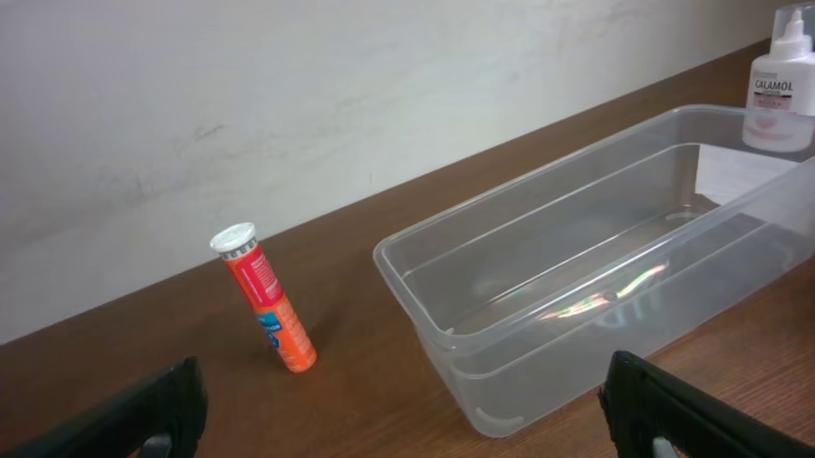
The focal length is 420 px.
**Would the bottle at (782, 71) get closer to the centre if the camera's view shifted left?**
No.

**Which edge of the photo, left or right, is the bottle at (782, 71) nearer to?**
Right.

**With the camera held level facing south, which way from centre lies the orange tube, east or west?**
East.

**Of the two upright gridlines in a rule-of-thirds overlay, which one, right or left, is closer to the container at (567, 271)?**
Right.

